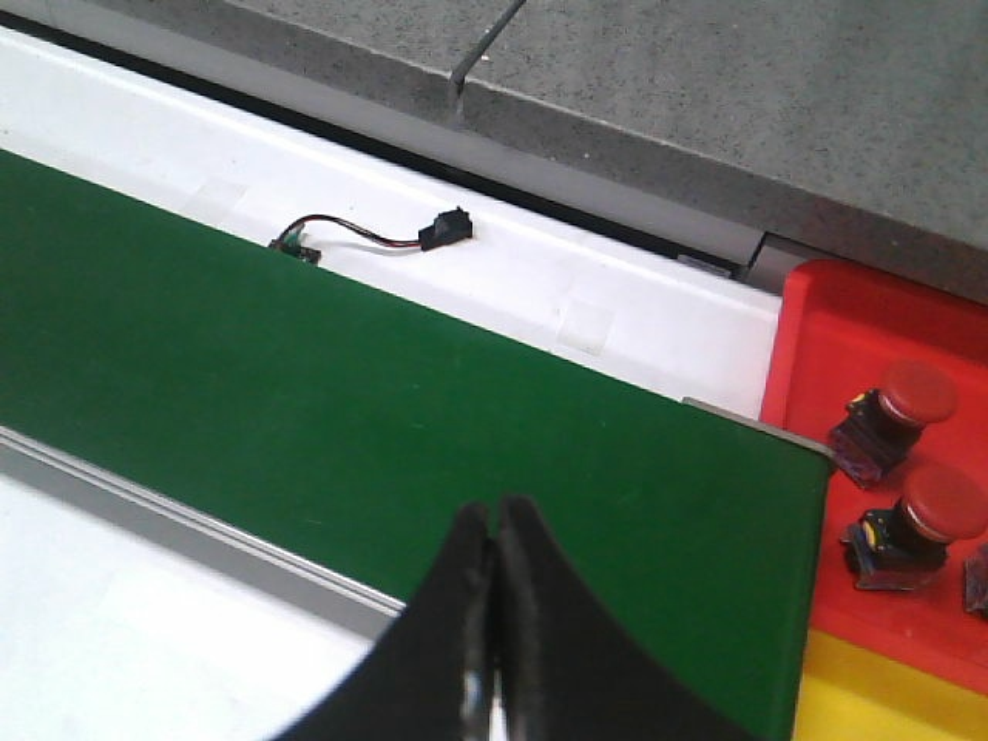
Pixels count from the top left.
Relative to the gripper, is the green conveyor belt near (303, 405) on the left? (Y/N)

Y

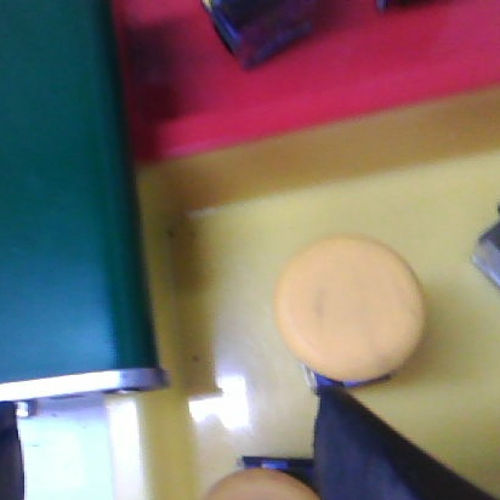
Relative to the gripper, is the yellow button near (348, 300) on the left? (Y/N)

N

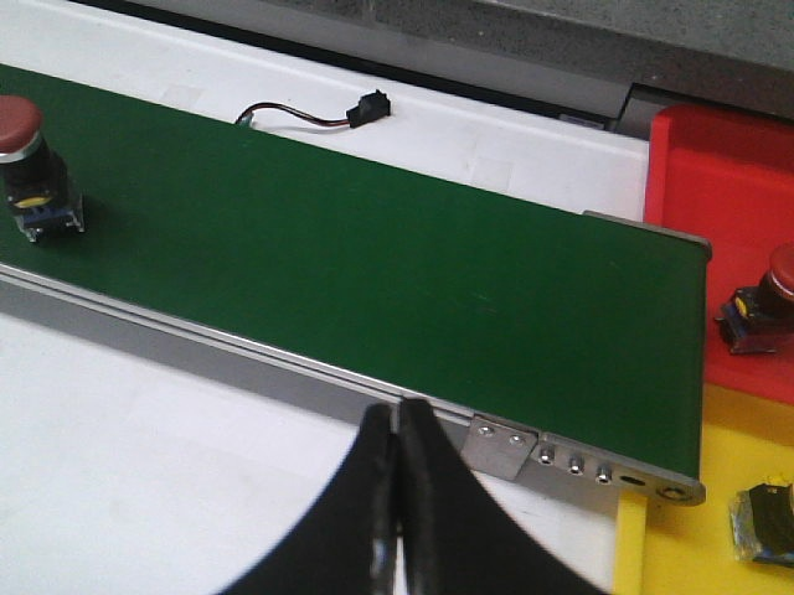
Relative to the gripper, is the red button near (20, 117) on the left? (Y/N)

Y

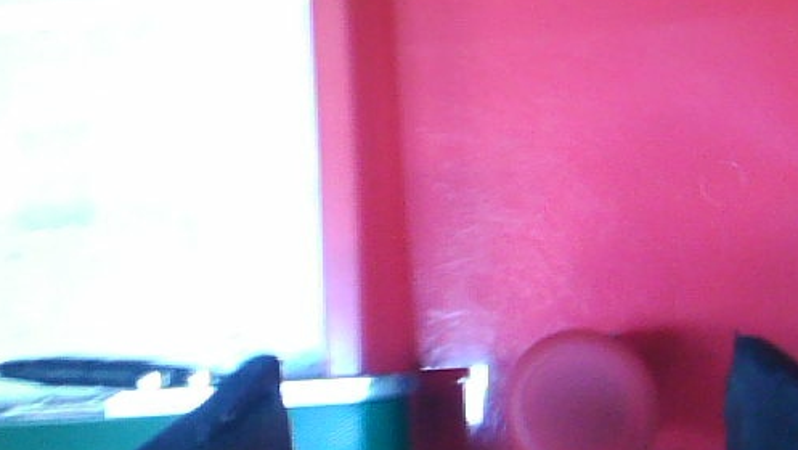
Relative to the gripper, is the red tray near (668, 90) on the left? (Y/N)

N

